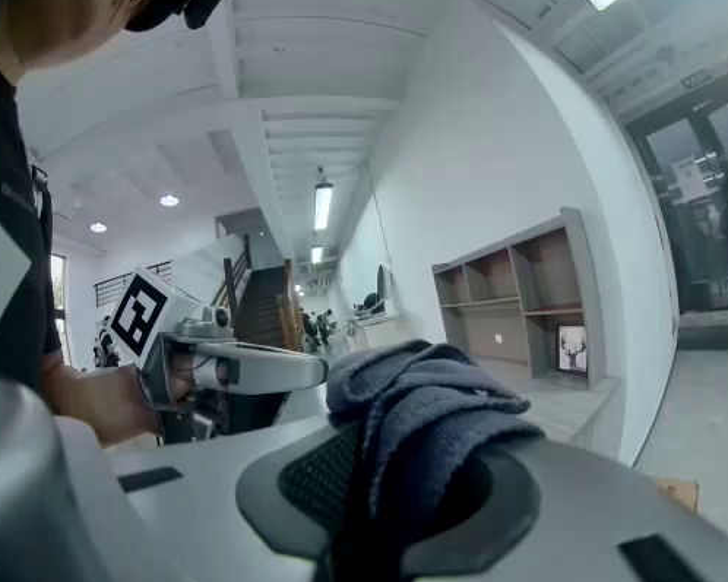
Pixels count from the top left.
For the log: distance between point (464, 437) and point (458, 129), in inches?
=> Roughly 57.7 in in a straight line.
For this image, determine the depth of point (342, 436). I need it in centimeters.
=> Maybe 8.2 cm.
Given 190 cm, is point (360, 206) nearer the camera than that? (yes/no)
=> no
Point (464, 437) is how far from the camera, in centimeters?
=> Roughly 6.2 cm.
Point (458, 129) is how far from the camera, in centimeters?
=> About 103.7 cm.
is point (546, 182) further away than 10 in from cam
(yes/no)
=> yes
